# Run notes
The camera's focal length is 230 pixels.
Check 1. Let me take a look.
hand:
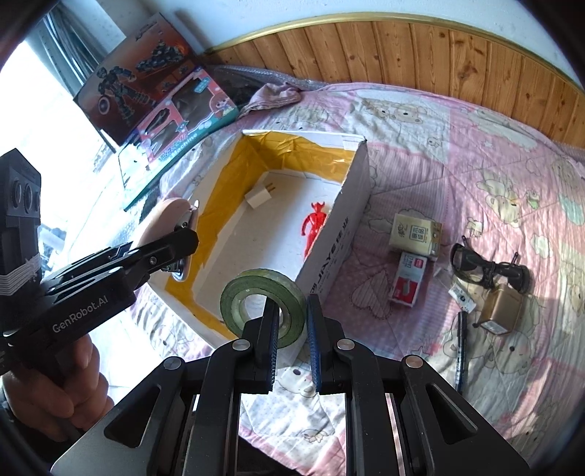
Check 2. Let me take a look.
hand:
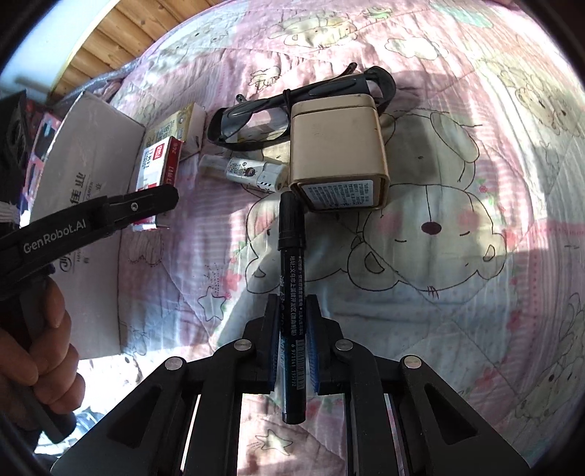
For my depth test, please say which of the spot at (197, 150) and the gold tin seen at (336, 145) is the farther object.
The spot at (197, 150)
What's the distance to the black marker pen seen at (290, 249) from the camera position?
11.5 centimetres
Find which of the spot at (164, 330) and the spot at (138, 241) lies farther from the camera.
The spot at (138, 241)
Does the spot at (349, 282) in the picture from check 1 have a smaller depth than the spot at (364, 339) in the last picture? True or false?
False
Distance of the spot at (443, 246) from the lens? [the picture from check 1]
27.9 centimetres
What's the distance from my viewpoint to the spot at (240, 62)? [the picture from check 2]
19.9 centimetres
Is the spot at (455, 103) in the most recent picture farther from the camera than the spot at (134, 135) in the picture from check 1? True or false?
False
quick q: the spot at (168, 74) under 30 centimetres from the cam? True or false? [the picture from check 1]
False
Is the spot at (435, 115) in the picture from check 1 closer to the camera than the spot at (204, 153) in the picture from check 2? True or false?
False
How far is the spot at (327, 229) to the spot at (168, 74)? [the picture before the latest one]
81.7 centimetres
